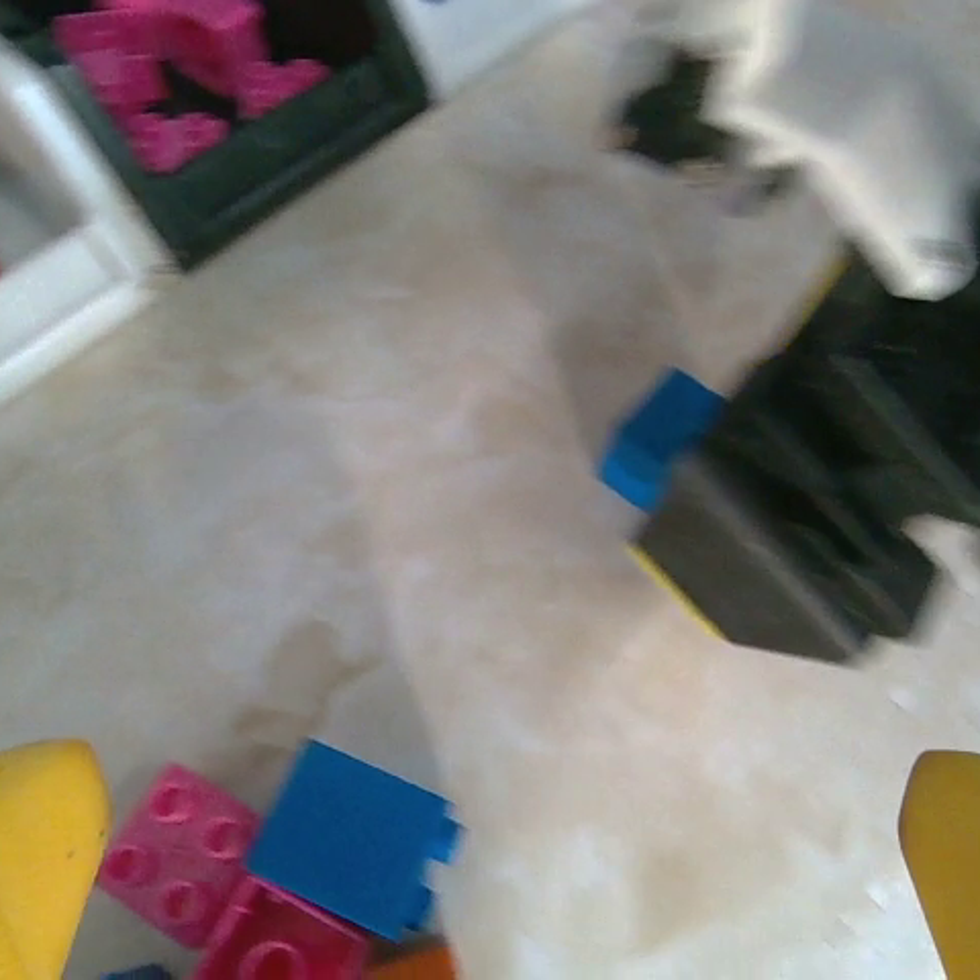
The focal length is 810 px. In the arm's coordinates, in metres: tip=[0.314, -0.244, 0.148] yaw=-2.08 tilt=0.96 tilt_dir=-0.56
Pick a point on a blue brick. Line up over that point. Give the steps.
Blue brick: pixel (352, 836)
Going straight down, the gripper lands at: (460, 872)
Gap right in the picture ~ -0.027 m
Gap up in the picture ~ 0.005 m
Picture right, in the arm's axes = (cos(yaw), sin(yaw)) = (cos(-2.08), sin(-2.08)) = (-0.487, -0.873)
Picture up, in the arm's axes = (-sin(yaw), cos(yaw)) = (0.873, -0.487)
Move = gap right * picture right + gap up * picture up = -0.027 * (-0.487, -0.873) + 0.005 * (0.873, -0.487) = (0.018, 0.021) m
Goal = tip + move = (0.314, -0.244) + (0.018, 0.021) = (0.332, -0.223) m
Distance to move = sqrt(0.018**2 + 0.021**2) = 0.028 m
Lined up already (within 0.02 m)? 0.028 >= 0.02, so no
